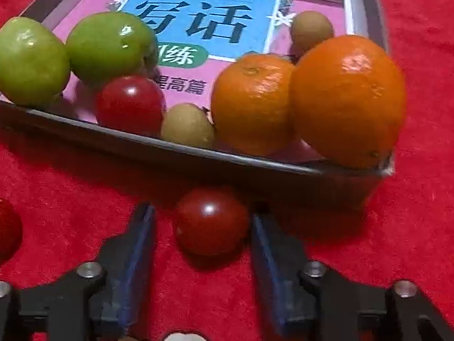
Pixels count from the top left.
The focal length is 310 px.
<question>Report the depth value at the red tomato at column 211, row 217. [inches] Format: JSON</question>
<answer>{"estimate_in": 4.2}</answer>
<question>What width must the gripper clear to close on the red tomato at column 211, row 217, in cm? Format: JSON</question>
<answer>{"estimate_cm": 2.8}</answer>
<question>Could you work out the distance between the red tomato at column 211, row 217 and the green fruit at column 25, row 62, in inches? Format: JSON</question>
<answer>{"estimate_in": 4.1}</answer>
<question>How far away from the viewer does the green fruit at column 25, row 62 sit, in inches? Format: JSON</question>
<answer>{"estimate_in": 4.8}</answer>
